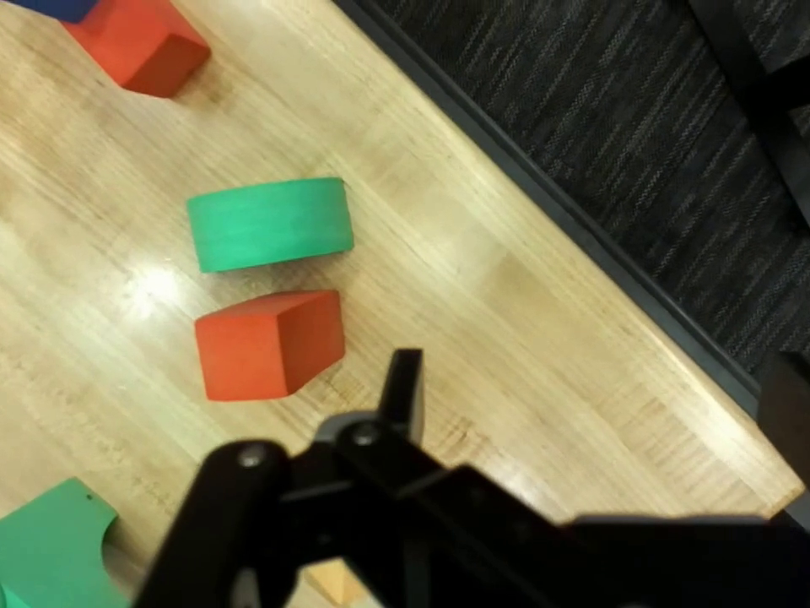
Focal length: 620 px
Q1. If this photo were flipped top-to-bottom, on which side would the red block at 271,340 appear, left or right?
[A] left [B] right
A1. A

Q2. Moving your eyes upward from the bottom of the picture, which do you hit first: the red block at 271,340 or the green half-round block at 271,222?
[A] the green half-round block [B] the red block
A2. B

